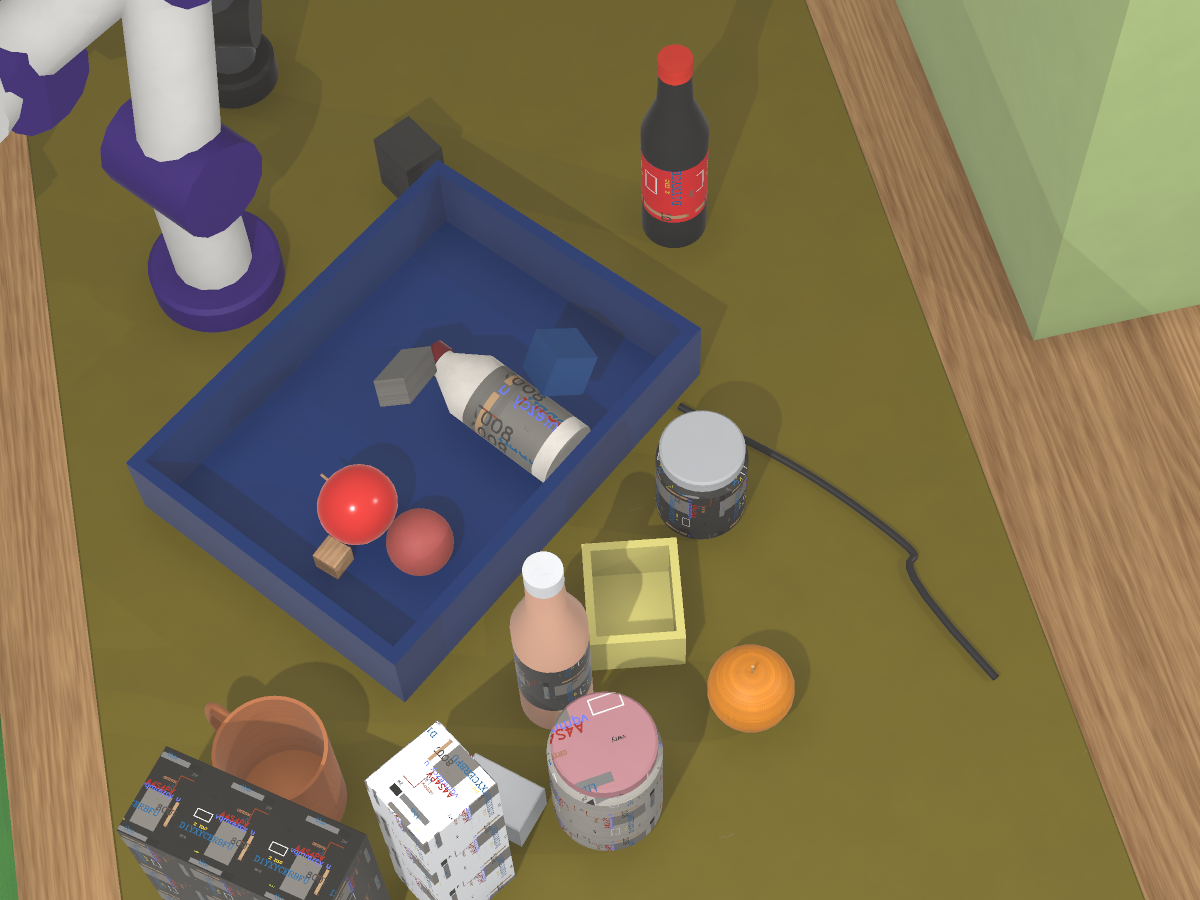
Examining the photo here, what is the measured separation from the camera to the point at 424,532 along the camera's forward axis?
1.72 m

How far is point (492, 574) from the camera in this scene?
5.611ft

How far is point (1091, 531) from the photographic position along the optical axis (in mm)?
2579

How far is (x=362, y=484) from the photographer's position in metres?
1.71

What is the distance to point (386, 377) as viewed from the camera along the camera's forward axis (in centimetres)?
173.6

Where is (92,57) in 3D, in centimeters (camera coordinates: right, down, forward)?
(-50.2, -38.8, 206.1)

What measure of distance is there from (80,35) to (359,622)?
512mm

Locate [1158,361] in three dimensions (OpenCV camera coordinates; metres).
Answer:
(0.724, -0.115, 2.700)

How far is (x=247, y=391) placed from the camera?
1.82 m

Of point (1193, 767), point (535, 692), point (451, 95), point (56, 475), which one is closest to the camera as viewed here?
point (535, 692)

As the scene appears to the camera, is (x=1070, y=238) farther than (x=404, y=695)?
Yes

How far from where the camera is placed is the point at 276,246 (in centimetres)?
190.0

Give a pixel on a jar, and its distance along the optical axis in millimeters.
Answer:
(701, 475), 1696 millimeters

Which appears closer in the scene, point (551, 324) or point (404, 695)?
point (404, 695)

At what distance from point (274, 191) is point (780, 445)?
546mm

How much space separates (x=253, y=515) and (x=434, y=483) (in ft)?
0.52

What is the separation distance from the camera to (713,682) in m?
1.66

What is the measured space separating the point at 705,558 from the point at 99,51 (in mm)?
817
